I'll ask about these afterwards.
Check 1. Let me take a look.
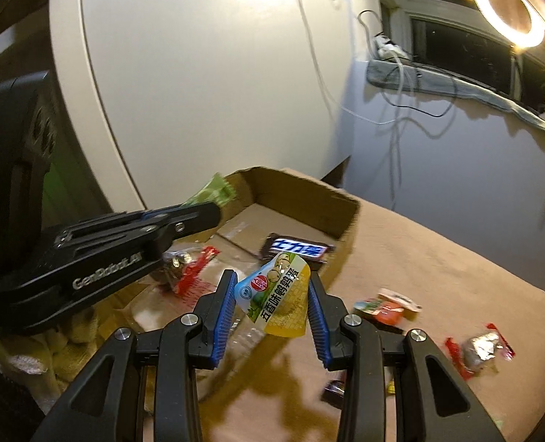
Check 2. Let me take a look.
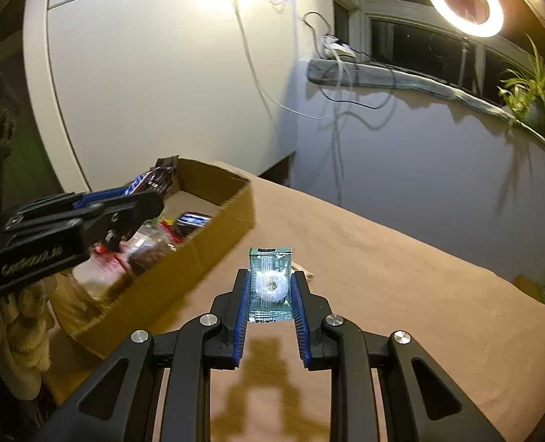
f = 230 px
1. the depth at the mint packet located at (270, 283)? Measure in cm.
~12.0 centimeters
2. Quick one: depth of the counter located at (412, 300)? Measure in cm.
~19.7 centimeters
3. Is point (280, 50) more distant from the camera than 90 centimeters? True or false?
False
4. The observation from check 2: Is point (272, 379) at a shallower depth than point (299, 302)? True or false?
False
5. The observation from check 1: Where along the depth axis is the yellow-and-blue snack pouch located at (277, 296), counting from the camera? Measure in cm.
~10.3 centimeters
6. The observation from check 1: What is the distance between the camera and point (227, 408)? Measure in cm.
~13.6 centimeters
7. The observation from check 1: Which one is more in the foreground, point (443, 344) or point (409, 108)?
Point (443, 344)
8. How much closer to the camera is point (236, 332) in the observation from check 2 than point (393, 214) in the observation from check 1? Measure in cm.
21.0 centimeters
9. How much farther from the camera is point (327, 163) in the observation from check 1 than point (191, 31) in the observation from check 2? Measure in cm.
32.0 centimeters
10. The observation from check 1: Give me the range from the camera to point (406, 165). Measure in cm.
~58.3 centimeters
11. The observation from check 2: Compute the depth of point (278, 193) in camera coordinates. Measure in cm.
~34.5 centimeters
